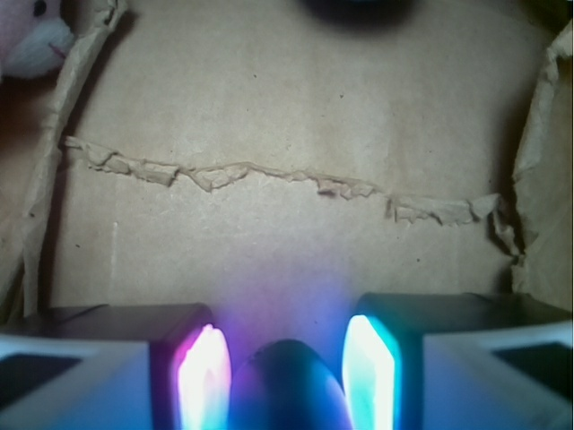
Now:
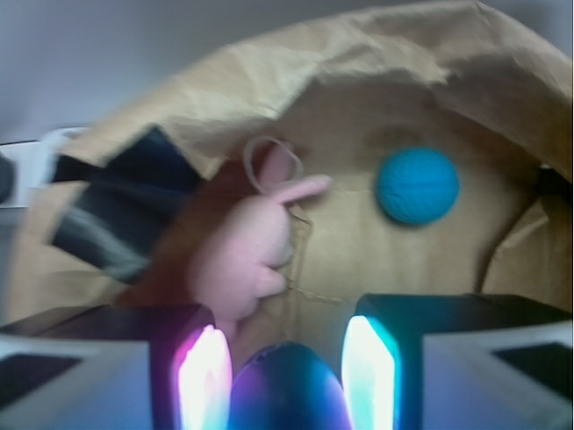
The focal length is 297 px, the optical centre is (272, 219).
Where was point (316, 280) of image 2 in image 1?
[125, 127]
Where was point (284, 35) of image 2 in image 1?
out of view
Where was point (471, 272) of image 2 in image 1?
[484, 147]
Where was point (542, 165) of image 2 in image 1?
out of view
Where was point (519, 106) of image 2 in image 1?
out of view
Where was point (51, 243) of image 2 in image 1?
out of view
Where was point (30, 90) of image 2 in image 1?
out of view
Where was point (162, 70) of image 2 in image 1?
out of view
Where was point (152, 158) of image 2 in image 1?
moved
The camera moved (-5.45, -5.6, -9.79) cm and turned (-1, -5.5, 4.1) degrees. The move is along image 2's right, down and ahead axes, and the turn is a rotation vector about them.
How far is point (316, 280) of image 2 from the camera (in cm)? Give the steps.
Match in image 1: (125, 127)
Lens distortion: small
Corrected for the turn = (125, 127) rotated by (1, 5.5, -4.1) degrees = (152, 135)
Shift in x = 152 - 316 = -164 px
Pixels from centre = 152 - 272 = -120 px
Depth = (focal length * move right - pixels from centre * move ahead) / shift = (297 * (-5.45) - (-120) * (-9.79)) / (-164) = (-1618.65 - 1174.8) / (-164) = -2793.45 / (-164) = 17.0 cm
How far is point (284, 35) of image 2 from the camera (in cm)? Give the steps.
Match in image 1: out of view, so can't triangulate
Estimated depth ≈ 8.0 cm
